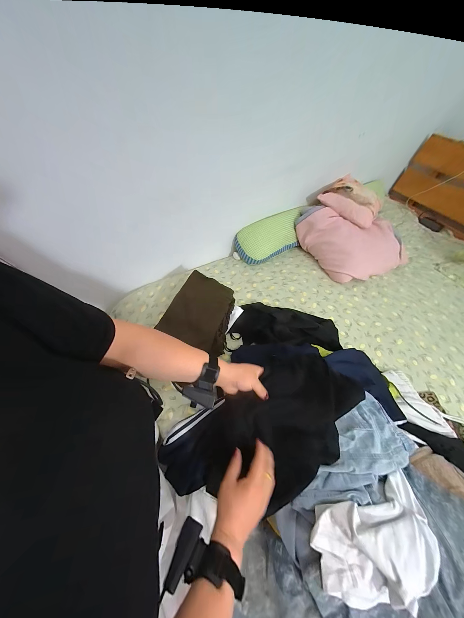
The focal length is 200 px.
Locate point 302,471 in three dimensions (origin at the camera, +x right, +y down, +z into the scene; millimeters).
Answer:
(142, 329, 399)

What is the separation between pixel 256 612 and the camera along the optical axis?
0.402 meters

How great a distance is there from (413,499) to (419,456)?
0.147 m

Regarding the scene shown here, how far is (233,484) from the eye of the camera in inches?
13.09

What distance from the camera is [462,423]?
25.90 inches

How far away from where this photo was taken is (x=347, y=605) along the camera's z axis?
312 mm

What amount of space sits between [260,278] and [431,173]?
139.3 centimetres

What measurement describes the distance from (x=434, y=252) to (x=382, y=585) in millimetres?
1484

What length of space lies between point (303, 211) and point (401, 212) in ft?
2.924

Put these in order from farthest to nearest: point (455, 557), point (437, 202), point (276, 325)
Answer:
point (437, 202), point (276, 325), point (455, 557)

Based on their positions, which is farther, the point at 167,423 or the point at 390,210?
the point at 390,210

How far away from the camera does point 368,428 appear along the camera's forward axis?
47.4 cm

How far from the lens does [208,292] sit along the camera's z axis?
0.798 metres

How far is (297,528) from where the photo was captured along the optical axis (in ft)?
1.258

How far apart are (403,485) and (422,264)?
1.181 m

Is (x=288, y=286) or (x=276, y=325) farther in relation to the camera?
(x=288, y=286)

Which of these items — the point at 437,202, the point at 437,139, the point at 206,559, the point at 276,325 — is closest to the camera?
the point at 206,559

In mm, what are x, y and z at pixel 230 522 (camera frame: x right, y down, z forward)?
(-2, 327, 301)

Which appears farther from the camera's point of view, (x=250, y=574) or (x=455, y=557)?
(x=250, y=574)

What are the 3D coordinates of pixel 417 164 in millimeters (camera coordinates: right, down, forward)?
(1210, -942, 1282)

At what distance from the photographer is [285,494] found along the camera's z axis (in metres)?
0.392

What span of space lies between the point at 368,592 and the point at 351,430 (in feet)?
0.757

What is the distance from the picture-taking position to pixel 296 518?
392 mm
